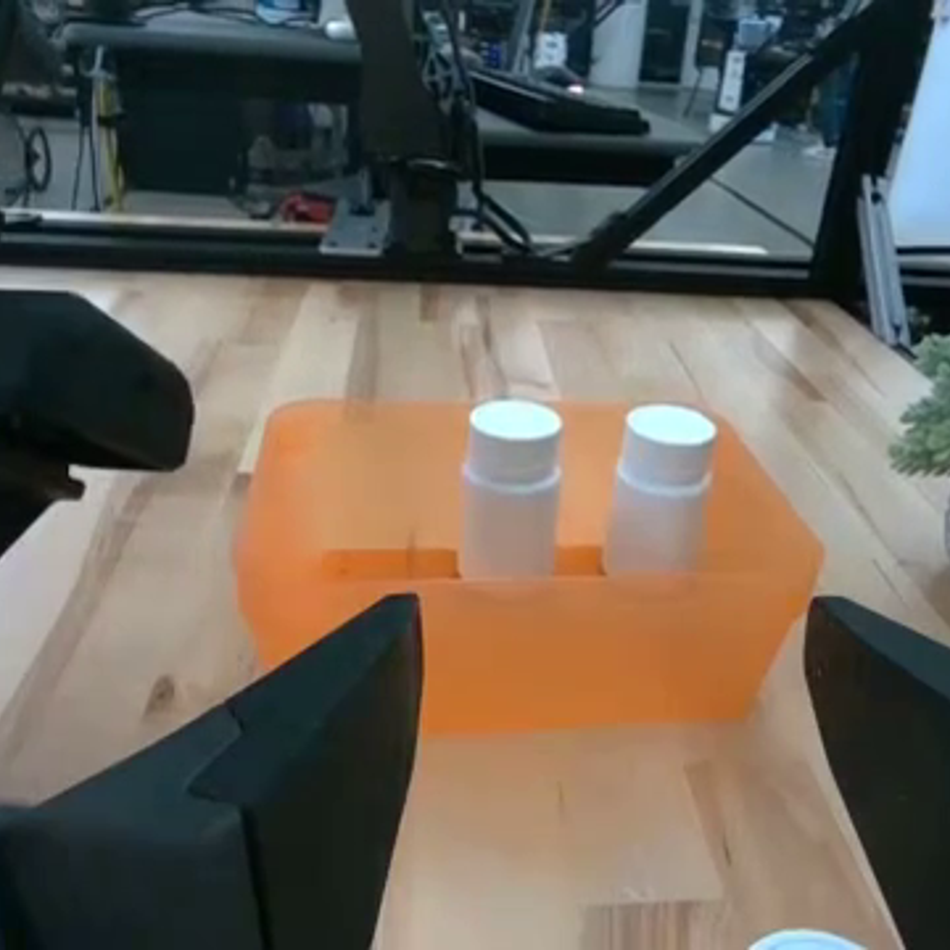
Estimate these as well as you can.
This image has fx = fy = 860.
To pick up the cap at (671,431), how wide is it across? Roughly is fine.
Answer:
3 cm
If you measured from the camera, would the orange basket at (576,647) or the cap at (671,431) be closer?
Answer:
the orange basket
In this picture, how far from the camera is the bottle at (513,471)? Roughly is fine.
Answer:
31 cm
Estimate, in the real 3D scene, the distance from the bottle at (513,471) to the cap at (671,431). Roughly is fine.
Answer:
6 cm
